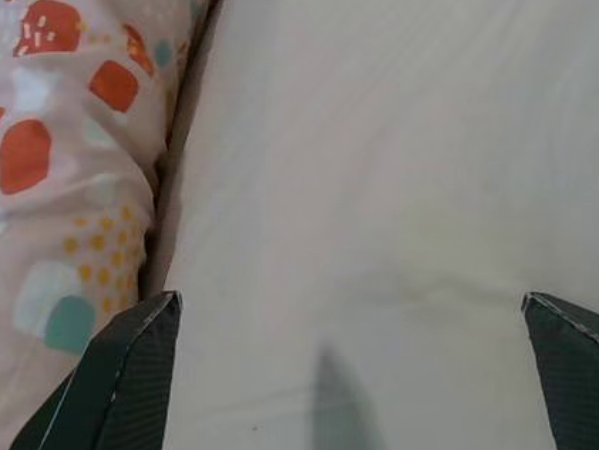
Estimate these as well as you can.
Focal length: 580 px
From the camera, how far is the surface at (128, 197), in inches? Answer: 14.1
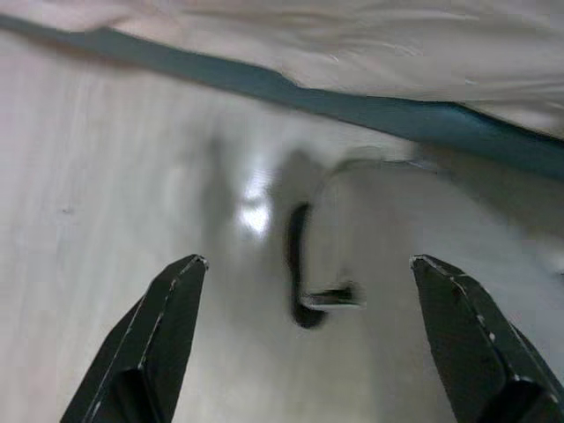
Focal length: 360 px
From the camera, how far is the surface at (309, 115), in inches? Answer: 22.0
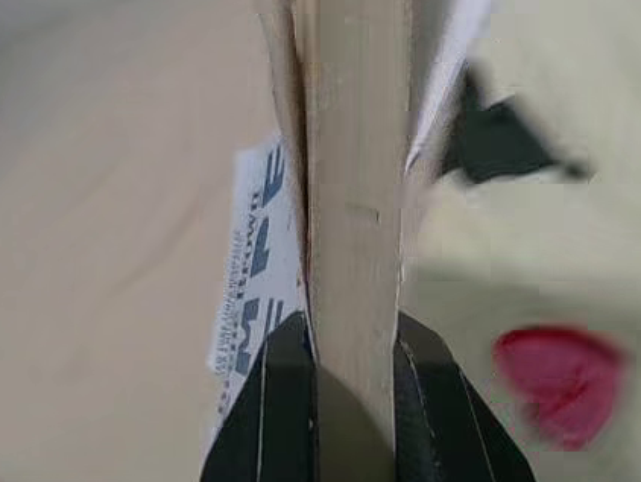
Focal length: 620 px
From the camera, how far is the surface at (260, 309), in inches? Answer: 6.9
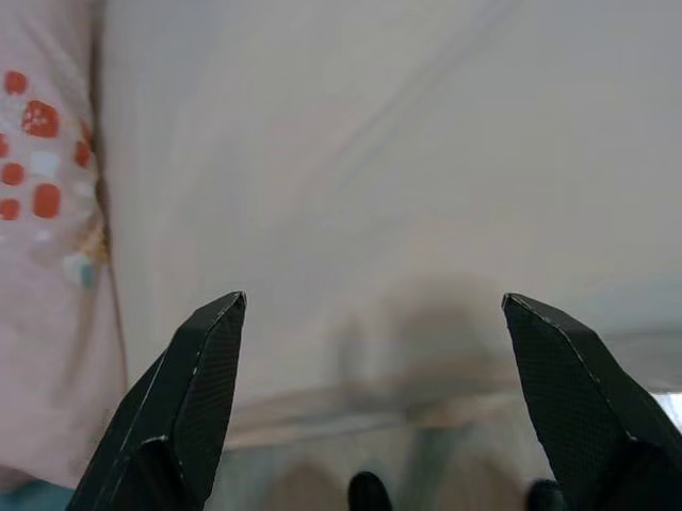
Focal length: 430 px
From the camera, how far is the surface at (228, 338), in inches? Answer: 3.8
